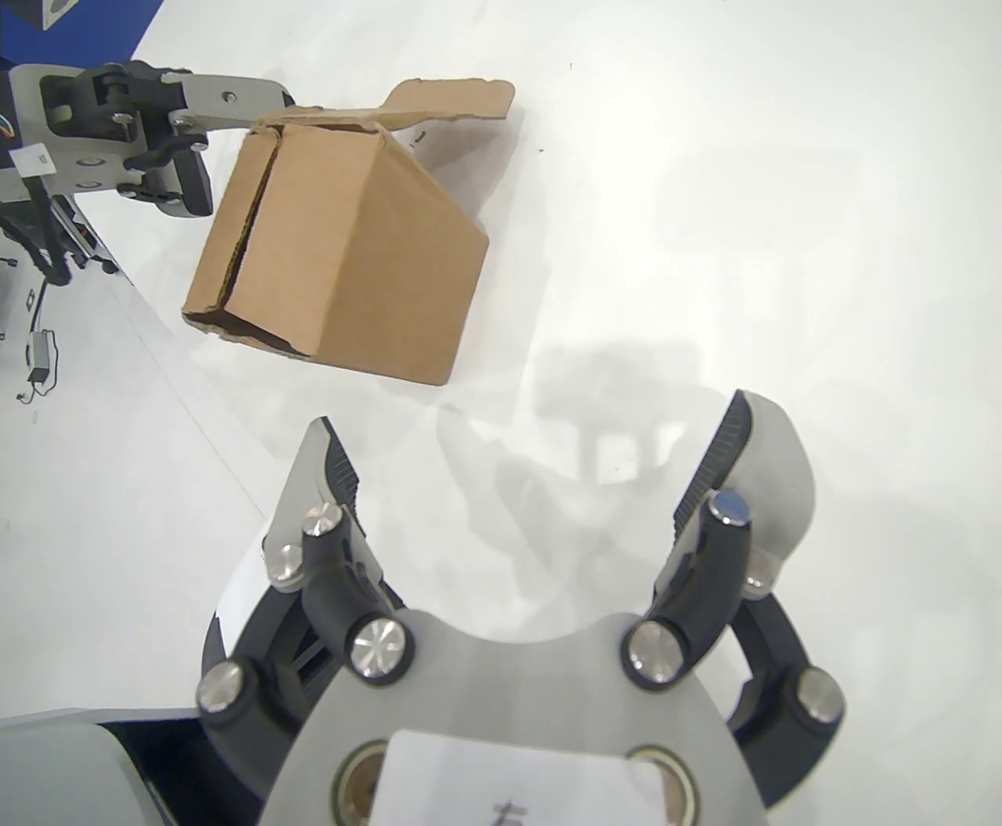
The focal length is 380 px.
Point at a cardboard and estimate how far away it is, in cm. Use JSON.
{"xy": [339, 256], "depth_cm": 11.8}
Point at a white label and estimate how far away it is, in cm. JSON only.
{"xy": [433, 778], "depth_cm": 4.4}
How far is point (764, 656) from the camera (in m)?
0.071
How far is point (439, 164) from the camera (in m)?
0.202
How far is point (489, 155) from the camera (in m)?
0.192
